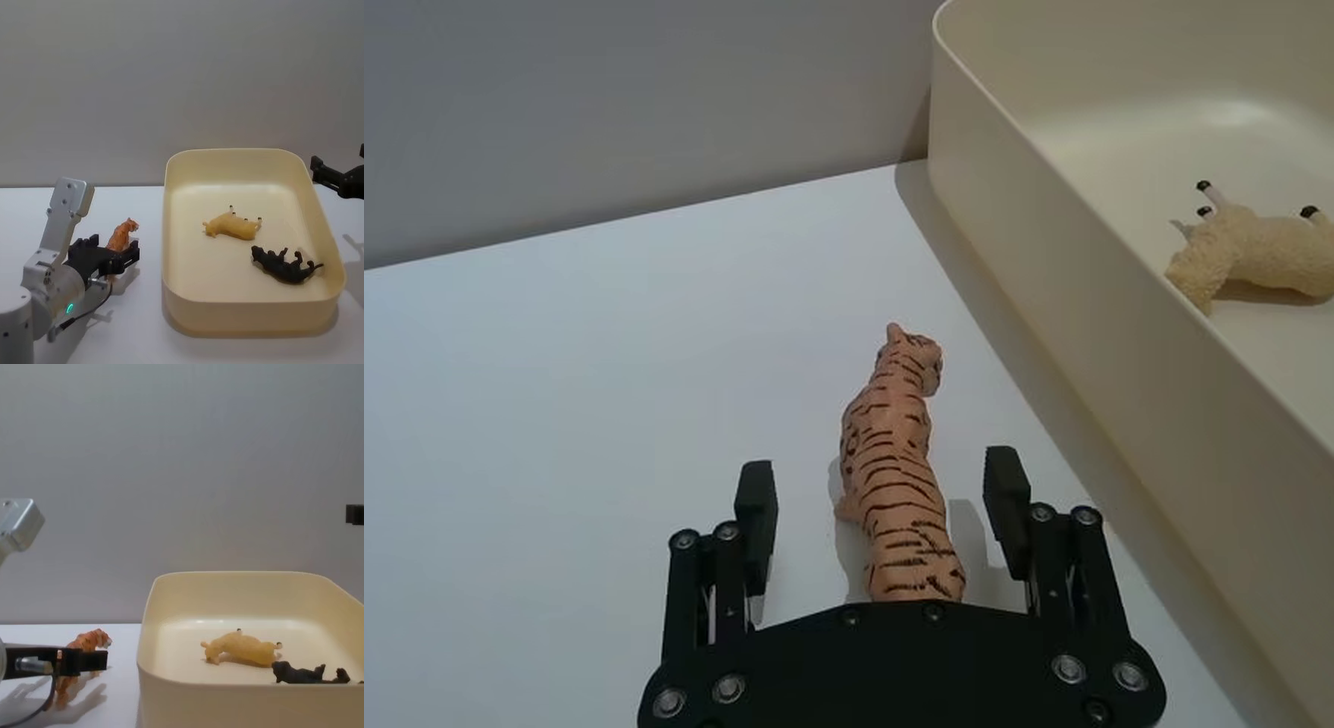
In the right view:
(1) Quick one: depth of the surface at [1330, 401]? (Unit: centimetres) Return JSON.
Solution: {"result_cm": 23.3}
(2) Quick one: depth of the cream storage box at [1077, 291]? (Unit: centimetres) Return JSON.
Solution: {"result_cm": 20.4}
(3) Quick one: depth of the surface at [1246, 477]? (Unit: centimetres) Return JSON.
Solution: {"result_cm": 15.5}
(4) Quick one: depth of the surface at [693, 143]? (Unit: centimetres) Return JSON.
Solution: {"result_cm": 26.4}
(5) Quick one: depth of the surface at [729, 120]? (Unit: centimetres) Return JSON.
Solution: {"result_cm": 26.2}
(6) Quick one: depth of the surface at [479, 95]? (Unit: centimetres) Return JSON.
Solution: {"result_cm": 21.8}
